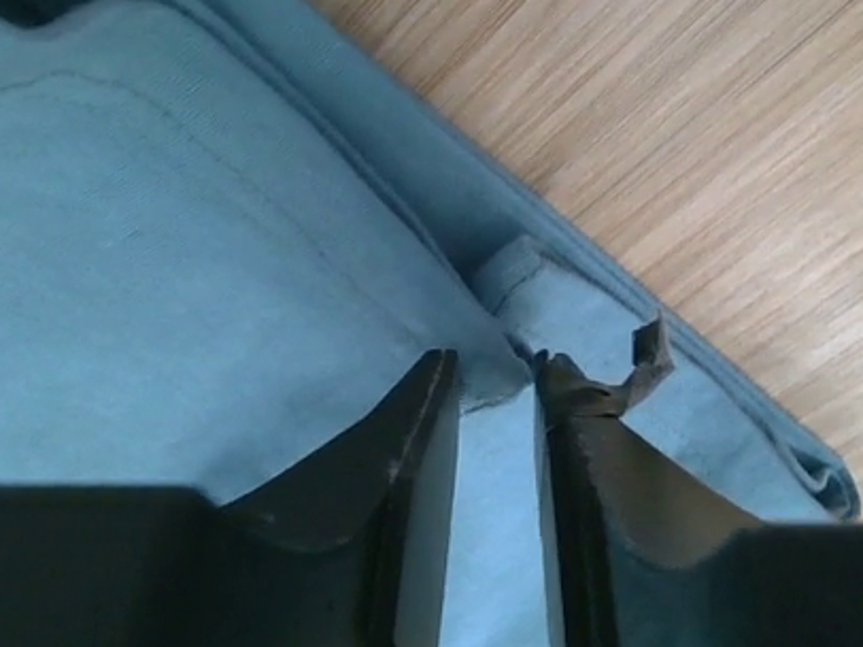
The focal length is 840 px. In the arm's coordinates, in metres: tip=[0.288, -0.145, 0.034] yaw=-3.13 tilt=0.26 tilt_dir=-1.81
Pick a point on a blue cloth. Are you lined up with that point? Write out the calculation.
Blue cloth: at (126, 188)
Spot straight below the gripper: (490, 332)
Error right in the image ≈ -0.061 m
Error up in the image ≈ 0.032 m
Image right, in the arm's axes = (cos(yaw), sin(yaw)) = (cos(-3.13), sin(-3.13)) = (-1.000, -0.012)
Image up, in the arm's axes = (-sin(yaw), cos(yaw)) = (0.012, -1.000)
Move = error right × image right + error up × image up = -0.061 × (-1.000, -0.012) + 0.032 × (0.012, -1.000) = (0.061, -0.031) m
New position = tip + move = (0.288, -0.145) + (0.061, -0.031) = (0.349, -0.176) m
Distance to move = √(0.061² + (-0.031)²) = 0.068 m
Lined up (within 0.02 m)? 0.068 ≥ 0.02, so no
